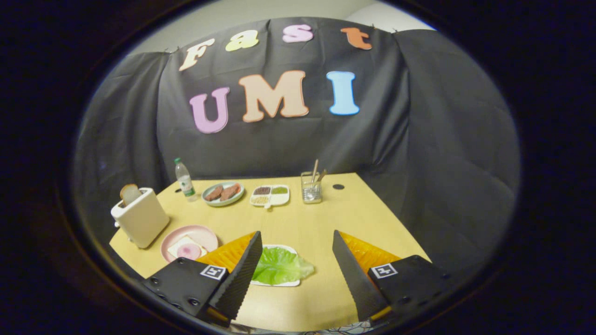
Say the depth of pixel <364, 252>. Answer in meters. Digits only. 0.094
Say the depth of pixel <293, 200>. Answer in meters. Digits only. 0.605
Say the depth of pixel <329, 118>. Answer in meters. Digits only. 0.790
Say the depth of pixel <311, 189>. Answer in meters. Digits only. 0.584
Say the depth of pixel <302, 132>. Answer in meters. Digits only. 0.815
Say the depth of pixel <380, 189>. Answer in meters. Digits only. 0.922
